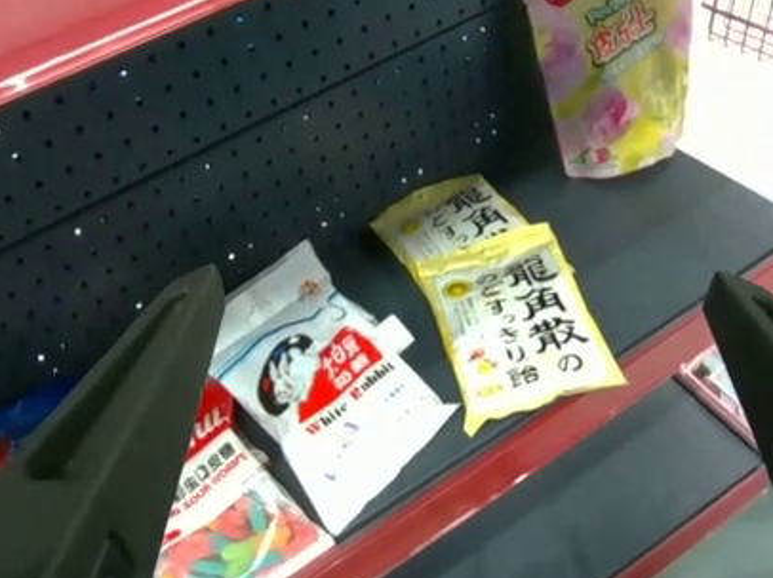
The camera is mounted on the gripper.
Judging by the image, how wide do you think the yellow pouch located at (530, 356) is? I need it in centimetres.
Around 12.4 cm.
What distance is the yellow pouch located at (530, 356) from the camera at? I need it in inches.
Around 20.2 in.
